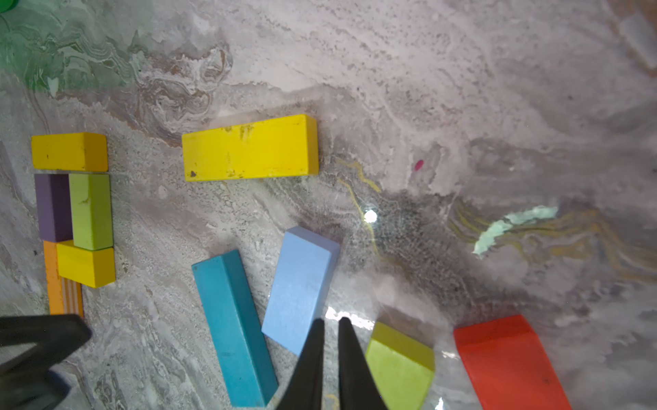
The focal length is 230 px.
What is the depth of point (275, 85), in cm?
13.5
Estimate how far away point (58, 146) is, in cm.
20.1
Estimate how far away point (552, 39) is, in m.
0.09
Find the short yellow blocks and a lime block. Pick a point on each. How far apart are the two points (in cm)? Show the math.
Short yellow blocks: at (69, 152), depth ≈ 19.5 cm
Lime block: at (90, 210), depth ≈ 19.2 cm
Offset across the image ≈ 5.1 cm
Depth offset = 19.5 - 19.2 = 0.3 cm
Straight-line distance = √(offset across the image² + depth offset²) = √(5.1² + 0.3²) = 5.1 cm
